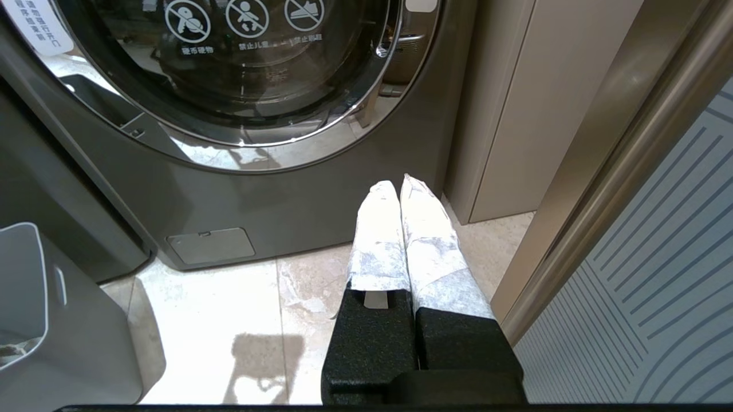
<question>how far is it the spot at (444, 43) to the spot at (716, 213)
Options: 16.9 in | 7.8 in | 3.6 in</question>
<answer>16.9 in</answer>
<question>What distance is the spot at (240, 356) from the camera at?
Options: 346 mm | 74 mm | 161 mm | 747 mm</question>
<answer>747 mm</answer>
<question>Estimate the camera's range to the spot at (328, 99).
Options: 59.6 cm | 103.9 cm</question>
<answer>59.6 cm</answer>
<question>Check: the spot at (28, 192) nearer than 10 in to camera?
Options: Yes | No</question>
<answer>No</answer>
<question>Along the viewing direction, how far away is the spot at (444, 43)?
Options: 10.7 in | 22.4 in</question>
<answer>22.4 in</answer>
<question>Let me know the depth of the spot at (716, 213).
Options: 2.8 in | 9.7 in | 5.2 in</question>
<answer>9.7 in</answer>
